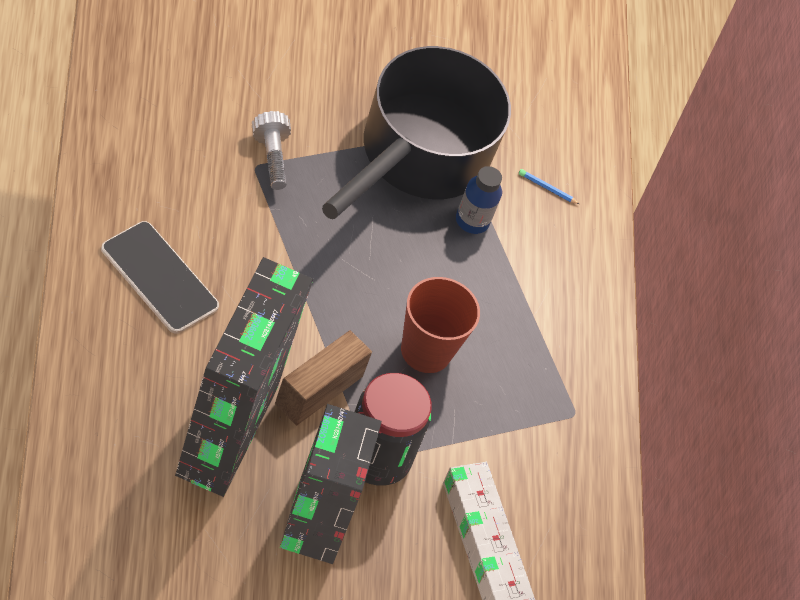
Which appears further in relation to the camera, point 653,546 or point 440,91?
point 653,546

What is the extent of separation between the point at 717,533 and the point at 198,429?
925 millimetres

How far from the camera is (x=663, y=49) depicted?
467.7cm

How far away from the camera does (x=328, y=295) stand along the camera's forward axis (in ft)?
10.84

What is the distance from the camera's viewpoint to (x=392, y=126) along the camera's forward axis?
334.4 cm

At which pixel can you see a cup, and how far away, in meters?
[437, 323], 3.289 meters

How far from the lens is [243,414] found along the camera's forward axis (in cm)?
297.4

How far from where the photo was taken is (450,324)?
3279mm

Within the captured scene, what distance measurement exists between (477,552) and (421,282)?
333 millimetres

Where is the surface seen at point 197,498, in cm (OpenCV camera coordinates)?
(-22.9, 22.5, 311.1)

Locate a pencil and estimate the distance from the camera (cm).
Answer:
(547, 186), 345.7 cm

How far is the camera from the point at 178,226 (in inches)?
130.44

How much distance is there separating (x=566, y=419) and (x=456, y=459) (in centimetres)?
15.3

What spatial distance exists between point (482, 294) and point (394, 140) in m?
0.22

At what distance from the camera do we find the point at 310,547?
3.08 m

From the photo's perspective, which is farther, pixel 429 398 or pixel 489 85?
pixel 489 85

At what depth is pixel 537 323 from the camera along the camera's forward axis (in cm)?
334.5

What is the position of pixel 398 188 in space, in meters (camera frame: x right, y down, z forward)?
(-0.002, -0.139, 3.412)
